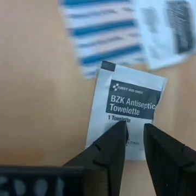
How should the jaws travel relative to themselves to get to the white antiseptic towelette packet near (129, 101) (cm)? Roughly is fine.
0 cm to the left; 2 cm up; 0 cm back
How should the jaws travel relative to themselves to get to the blue-striped strip near (102, 32) (cm)? Roughly is fine.
2 cm to the left; 6 cm up; 0 cm forward
